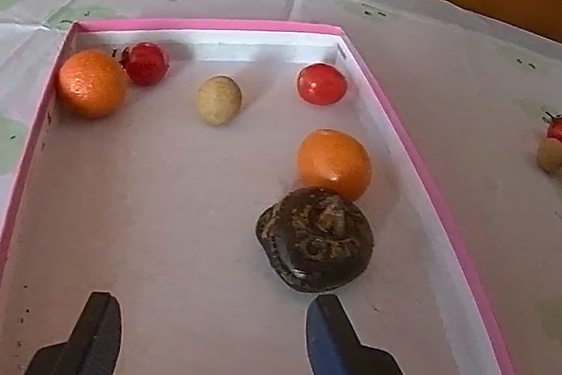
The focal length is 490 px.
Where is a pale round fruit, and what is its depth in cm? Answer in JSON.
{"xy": [217, 97], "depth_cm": 26.4}
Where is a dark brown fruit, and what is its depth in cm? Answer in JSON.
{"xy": [314, 237], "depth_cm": 19.2}
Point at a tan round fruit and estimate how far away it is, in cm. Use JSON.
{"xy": [552, 154], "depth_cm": 27.5}
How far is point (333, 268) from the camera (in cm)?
18.7
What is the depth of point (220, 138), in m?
0.267
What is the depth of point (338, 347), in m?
0.093
